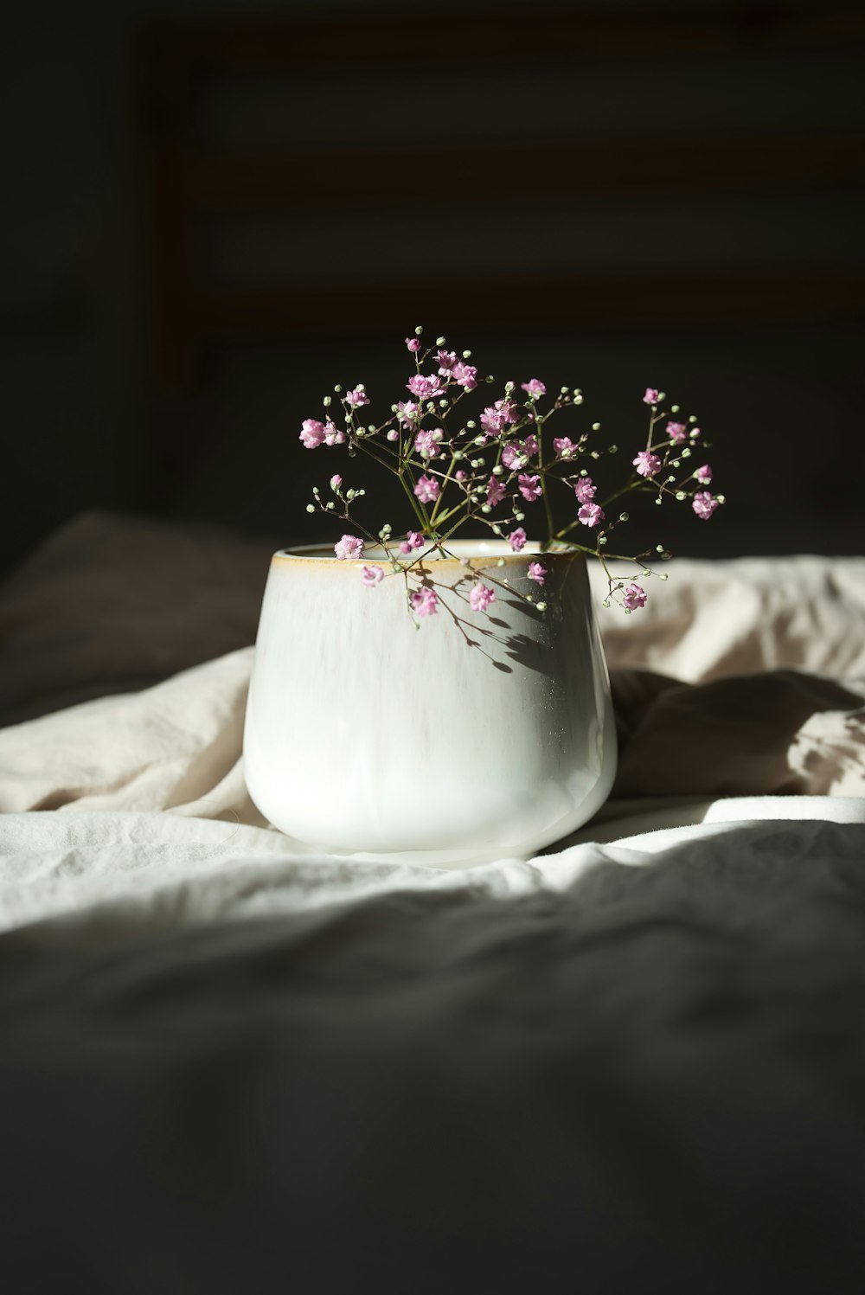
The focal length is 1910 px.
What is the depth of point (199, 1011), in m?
0.42
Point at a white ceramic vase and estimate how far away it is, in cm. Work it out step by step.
Position in the image: (427, 706)
Opposite edges: (249, 706), (611, 708)
Apparent size = sqrt((611 - 249)^2 + (708 - 706)^2) = 362 px
Actual size: about 9.7 cm
Depth = focal length * actual size / apparent size = 1910 * 9.7 / 362 = 51.2 cm
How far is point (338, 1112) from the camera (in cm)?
39.0
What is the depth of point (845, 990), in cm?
42.8
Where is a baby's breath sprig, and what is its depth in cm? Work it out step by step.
Position in the image: (499, 476)
Opposite edges: (304, 445), (720, 495)
Apparent size = sqrt((720 - 304)^2 + (495 - 445)^2) = 419 px
Actual size: about 11.5 cm
Depth = focal length * actual size / apparent size = 1910 * 11.5 / 419 = 52.4 cm
